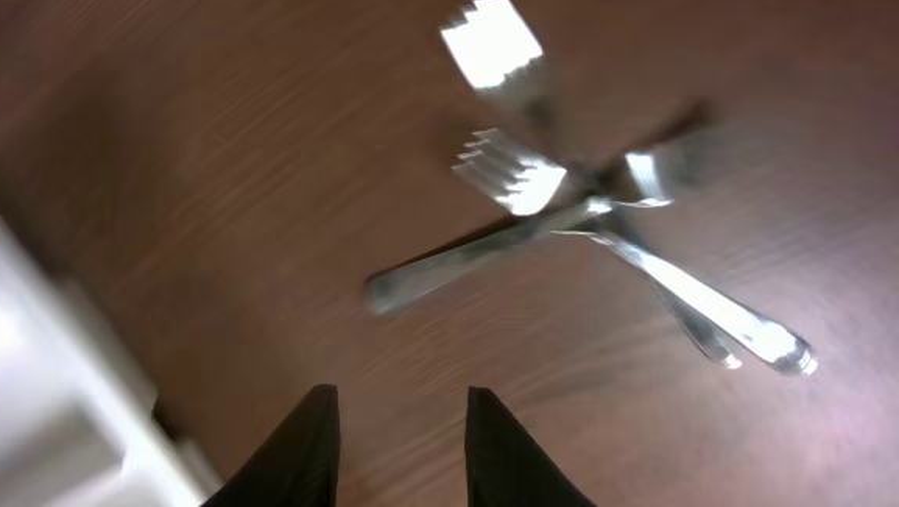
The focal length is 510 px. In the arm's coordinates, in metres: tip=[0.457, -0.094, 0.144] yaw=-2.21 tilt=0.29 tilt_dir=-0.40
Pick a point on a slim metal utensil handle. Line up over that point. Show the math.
Slim metal utensil handle: pixel (412, 280)
Spot straight below the gripper: (419, 250)
Offset right in the image ≈ -0.003 m
Offset up in the image ≈ -0.015 m
Image right, in the arm's axes = (cos(yaw), sin(yaw)) = (cos(-2.21), sin(-2.21)) = (-0.597, -0.803)
Image up, in the arm's axes = (-sin(yaw), cos(yaw)) = (0.803, -0.597)
Move = offset right * image right + offset up * image up = -0.003 * (-0.597, -0.803) + (-0.015) * (0.803, -0.597) = (-0.010, 0.011) m
New position = tip + move = (0.457, -0.094) + (-0.010, 0.011) = (0.447, -0.083) m
Length of the move = sqrt((-0.010)^2 + 0.011^2) = 0.015 m
Lined up before moving (within 0.02 m)? 0.015 < 0.02, so yes
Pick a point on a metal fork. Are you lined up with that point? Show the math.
Metal fork: pixel (505, 164)
Spot straight below the gripper: (419, 250)
Offset right in the image ≈ 0.040 m
Offset up in the image ≈ 0.042 m
Image right, in the arm's axes = (cos(yaw), sin(yaw)) = (cos(-2.21), sin(-2.21)) = (-0.597, -0.803)
Image up, in the arm's axes = (-sin(yaw), cos(yaw)) = (0.803, -0.597)
Move = offset right * image right + offset up * image up = 0.040 * (-0.597, -0.803) + 0.042 * (0.803, -0.597) = (0.010, -0.057) m
New position = tip + move = (0.457, -0.094) + (0.010, -0.057) = (0.467, -0.151) m
Length of the move = sqrt(0.010^2 + (-0.057)^2) = 0.058 m
Lined up (within 0.02 m)? 0.058 >= 0.02, so no
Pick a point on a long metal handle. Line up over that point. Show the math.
Long metal handle: pixel (779, 348)
Spot straight below the gripper: (419, 250)
Offset right in the image ≈ 0.172 m
Offset up in the image ≈ -0.044 m
Image right, in the arm's axes = (cos(yaw), sin(yaw)) = (cos(-2.21), sin(-2.21)) = (-0.597, -0.803)
Image up, in the arm's axes = (-sin(yaw), cos(yaw)) = (0.803, -0.597)
Move = offset right * image right + offset up * image up = 0.172 * (-0.597, -0.803) + (-0.044) * (0.803, -0.597) = (-0.138, -0.112) m
New position = tip + move = (0.457, -0.094) + (-0.138, -0.112) = (0.319, -0.206) m
Length of the move = sqrt((-0.138)^2 + (-0.112)^2) = 0.178 m
Lined up before moving (within 0.02 m)? 0.178 >= 0.02, so no
